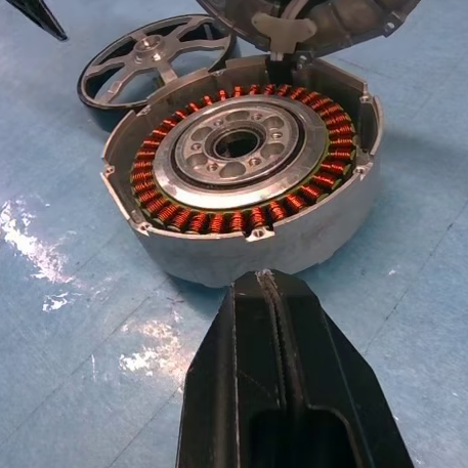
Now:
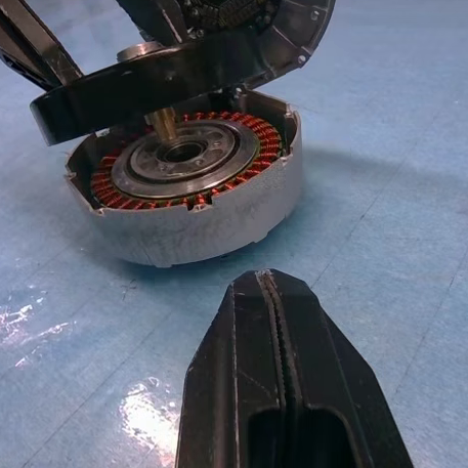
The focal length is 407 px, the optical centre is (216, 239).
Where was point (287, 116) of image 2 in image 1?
[364, 100]
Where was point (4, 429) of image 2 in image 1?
[52, 461]
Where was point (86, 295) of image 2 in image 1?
[130, 306]
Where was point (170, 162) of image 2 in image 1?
[221, 158]
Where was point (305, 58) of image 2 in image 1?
[394, 26]
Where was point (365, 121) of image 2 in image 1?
[452, 91]
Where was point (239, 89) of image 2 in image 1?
[303, 57]
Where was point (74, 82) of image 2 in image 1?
moved
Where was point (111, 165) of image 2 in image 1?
[152, 153]
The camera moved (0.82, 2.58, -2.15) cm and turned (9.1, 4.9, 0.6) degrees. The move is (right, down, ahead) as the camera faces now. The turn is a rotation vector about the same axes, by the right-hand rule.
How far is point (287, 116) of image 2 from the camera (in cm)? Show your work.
Match in image 1: (364, 100)
Lens distortion: small
With the camera's turn undone = (364, 100) rotated by (-9.1, -4.9, -0.6) degrees = (320, 170)
Disparity in y = 170 - 116 = 54 px
Pixels from centre = 170 - 239 = -69 px
Depth = (focal length * move down - pixels from centre * move ahead) / disparity = (407 * 2.58 - (-69) * (-2.15)) / 54 = (1050.06 - 148.35) / 54 = 901.71 / 54 = 16.7 cm
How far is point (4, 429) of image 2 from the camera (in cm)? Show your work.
Match in image 1: (52, 461)
Lens distortion: small
With the camera's turn undone = (52, 461) rotated by (-9.1, -4.9, -0.6) degrees = (-9, 568)
Disparity in y = 568 - 429 = 139 px
Pixels from centre = 568 - 239 = 329 px
Depth = (focal length * move down - pixels from centre * move ahead) / disparity = (407 * 2.58 - 329 * (-2.15)) / 139 = (1050.06 - (-707.35)) / 139 = 1757.41 / 139 = 12.6 cm
